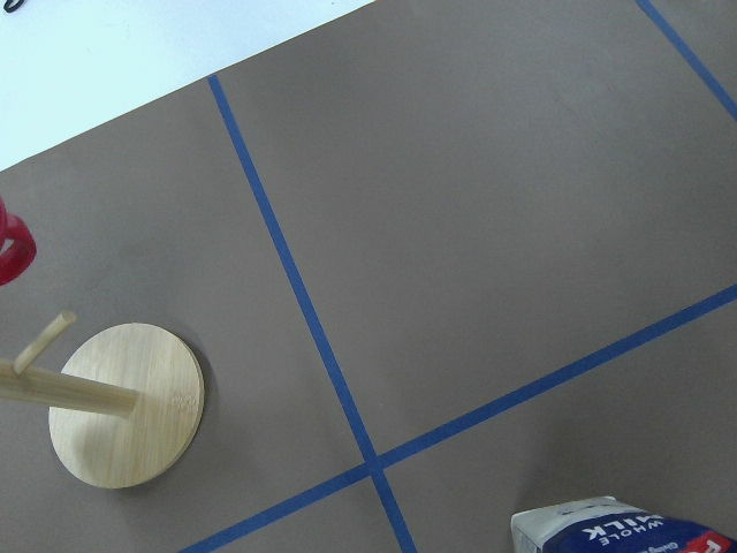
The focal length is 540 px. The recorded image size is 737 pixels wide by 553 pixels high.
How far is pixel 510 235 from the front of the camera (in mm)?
445

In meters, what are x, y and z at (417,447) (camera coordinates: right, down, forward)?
(0.036, 0.126, 0.402)

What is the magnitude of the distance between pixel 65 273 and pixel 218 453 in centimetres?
22.1

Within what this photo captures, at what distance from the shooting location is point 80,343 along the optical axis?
460mm

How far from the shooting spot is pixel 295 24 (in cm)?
55.1

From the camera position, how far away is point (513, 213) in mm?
451

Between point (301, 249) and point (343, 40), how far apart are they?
22.1 cm

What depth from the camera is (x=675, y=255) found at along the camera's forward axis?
42.4 cm

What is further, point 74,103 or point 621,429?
point 74,103

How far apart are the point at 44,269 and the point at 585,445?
1.580ft

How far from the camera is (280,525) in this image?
39.6 centimetres

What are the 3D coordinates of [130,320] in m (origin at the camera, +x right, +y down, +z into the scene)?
(-0.205, 0.035, 0.461)

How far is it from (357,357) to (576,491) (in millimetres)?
186

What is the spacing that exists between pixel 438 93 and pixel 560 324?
0.237 meters

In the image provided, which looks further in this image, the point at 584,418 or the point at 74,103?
the point at 74,103

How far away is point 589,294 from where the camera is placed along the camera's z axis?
1.386 feet

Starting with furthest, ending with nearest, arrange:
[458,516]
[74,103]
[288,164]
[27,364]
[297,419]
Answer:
[74,103]
[288,164]
[297,419]
[458,516]
[27,364]

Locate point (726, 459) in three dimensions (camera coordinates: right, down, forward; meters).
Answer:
(0.251, 0.126, 0.375)

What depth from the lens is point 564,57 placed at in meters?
0.493

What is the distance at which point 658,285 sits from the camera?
1.373 ft

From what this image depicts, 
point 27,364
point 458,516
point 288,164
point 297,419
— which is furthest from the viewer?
point 288,164

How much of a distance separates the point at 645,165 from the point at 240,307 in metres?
0.362

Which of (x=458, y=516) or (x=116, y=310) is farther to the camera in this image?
(x=116, y=310)
